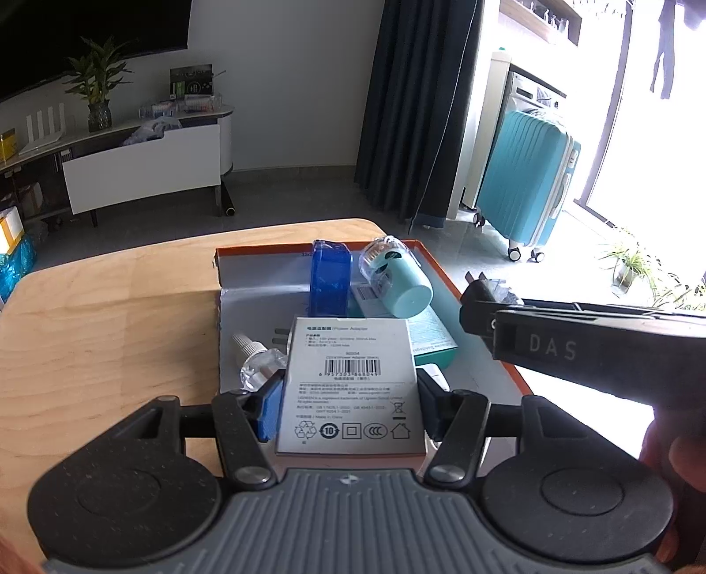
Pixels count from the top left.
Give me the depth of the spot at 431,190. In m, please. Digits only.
1.22
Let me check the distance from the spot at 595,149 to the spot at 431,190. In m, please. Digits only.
1.80
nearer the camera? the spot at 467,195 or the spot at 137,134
spot at 137,134
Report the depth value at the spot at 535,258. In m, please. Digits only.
1.33
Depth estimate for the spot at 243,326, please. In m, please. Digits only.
0.28
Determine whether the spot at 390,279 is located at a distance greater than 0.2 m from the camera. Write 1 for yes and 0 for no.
1
